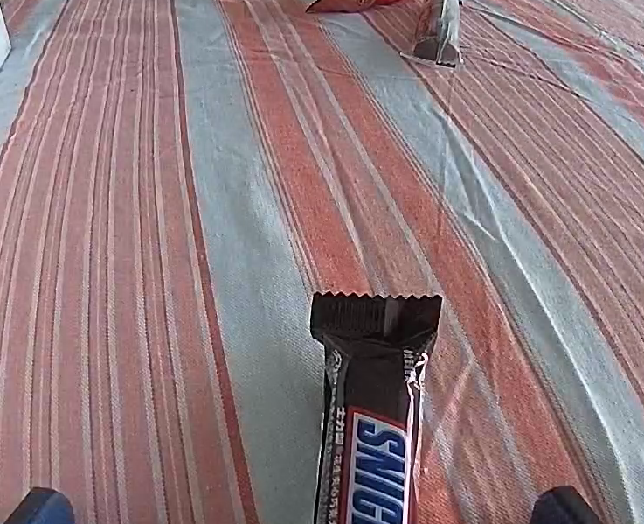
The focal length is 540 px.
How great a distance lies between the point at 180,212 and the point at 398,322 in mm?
87

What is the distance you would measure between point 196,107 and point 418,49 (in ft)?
0.38

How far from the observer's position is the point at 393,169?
0.624 ft

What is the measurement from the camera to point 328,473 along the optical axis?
9.5cm

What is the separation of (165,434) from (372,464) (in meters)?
0.05

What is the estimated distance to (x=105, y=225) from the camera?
0.17m

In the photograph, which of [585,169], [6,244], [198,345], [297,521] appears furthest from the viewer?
[585,169]

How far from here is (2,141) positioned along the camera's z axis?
0.21 meters

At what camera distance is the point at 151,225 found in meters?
0.17

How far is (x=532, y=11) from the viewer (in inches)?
13.38

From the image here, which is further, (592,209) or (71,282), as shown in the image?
(592,209)

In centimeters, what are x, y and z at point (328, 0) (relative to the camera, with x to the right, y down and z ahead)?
(0.5, -15.4, 29.0)

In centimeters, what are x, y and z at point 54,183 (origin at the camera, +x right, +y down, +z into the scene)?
(-10.0, -3.3, 18.6)

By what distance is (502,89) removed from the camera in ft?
0.79

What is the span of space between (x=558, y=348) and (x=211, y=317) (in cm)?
9.6

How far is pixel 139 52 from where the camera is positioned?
0.869ft

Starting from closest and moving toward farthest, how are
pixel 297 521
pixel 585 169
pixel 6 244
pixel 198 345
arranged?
pixel 297 521 < pixel 198 345 < pixel 6 244 < pixel 585 169

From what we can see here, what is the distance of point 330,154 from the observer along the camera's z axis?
0.20 metres

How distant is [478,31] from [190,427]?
280 mm

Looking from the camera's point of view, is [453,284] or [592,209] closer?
[453,284]

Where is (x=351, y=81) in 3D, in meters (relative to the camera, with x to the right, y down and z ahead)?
(0.014, -0.083, 0.237)

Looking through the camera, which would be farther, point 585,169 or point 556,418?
point 585,169
